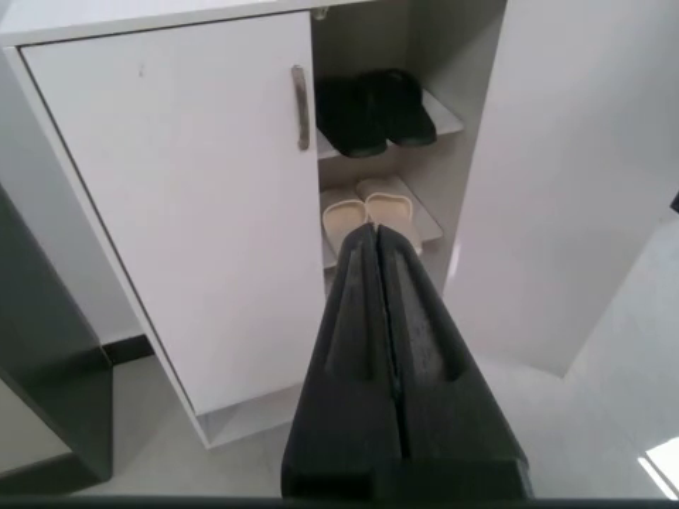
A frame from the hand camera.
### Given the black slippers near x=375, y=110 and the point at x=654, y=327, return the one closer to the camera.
black slippers near x=375, y=110

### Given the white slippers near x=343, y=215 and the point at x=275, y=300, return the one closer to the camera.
point at x=275, y=300

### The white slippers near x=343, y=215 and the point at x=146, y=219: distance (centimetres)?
44.4

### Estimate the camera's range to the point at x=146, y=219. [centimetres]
56.6

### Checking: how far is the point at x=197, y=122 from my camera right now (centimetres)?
50.9

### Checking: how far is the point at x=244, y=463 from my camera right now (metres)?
1.011

